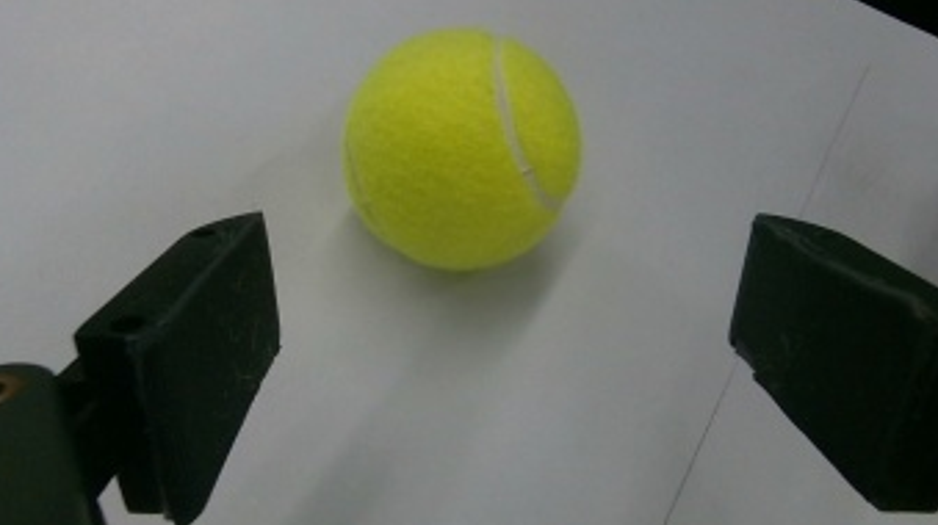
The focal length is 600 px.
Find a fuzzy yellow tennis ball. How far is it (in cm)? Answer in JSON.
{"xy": [460, 125], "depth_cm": 14.3}
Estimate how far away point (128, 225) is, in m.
0.180
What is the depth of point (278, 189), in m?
0.196
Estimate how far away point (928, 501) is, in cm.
7.5
